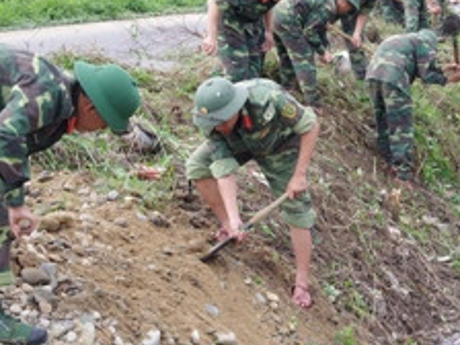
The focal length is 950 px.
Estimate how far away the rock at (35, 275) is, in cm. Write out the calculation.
Endpoints: (20, 276), (49, 276)
True size ≈ 12.7 cm
Apparent size = 49 - 20 = 29 px
Distance from the camera = focal length * true size / apparent size = 950 * 12.7 / 29 = 416.0 cm
